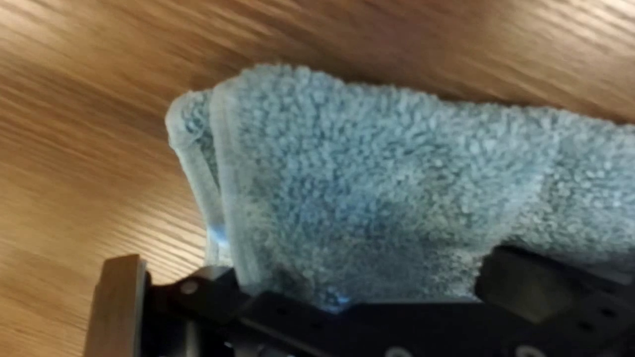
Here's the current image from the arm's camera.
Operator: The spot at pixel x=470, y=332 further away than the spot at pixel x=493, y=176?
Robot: No.
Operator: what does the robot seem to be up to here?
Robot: handling or folding a towel
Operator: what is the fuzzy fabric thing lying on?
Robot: a brown wood-grain surface
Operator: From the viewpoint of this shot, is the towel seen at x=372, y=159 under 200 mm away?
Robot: Yes.
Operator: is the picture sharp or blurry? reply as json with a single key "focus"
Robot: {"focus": "blurry"}
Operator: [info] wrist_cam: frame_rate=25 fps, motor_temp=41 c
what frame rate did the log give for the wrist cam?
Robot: 25 fps
